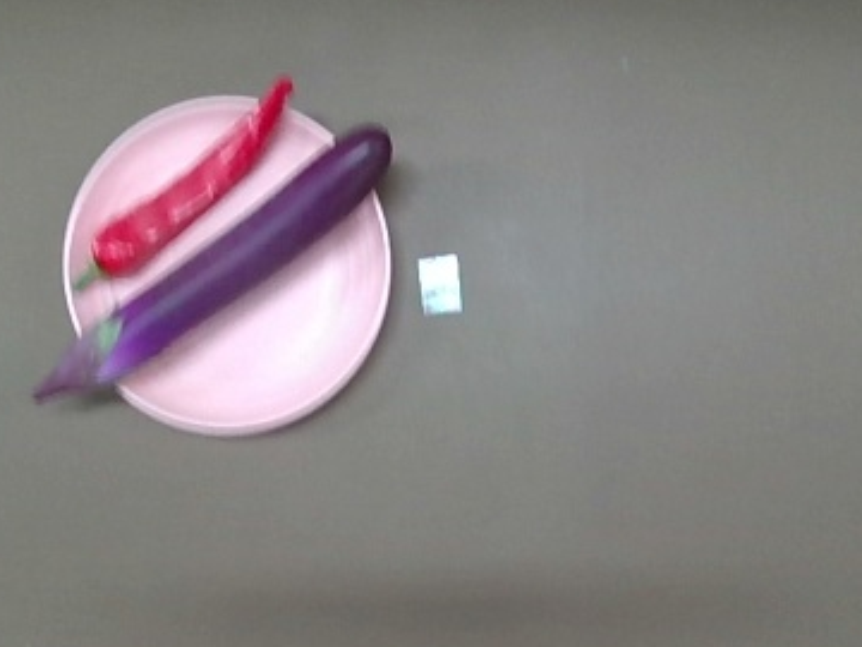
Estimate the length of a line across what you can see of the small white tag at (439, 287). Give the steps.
Actual span ≈ 3.7 cm
Edge pixels: (437, 254), (442, 314)
Span in pixels = sqrt((442 - 437)^2 + (314 - 254)^2) = 60 px
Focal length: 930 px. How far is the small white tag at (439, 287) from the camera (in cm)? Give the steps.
Depth = focal length * actual span / span in pixels = 930 * 3.7 / 60 = 57.4 cm
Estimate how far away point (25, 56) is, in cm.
58.7
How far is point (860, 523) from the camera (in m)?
0.563
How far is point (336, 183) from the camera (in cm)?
53.2
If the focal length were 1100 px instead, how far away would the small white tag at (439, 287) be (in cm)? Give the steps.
Depth = focal length * actual span / span in pixels = 1100 * 3.7 / 60 = 67.8 cm
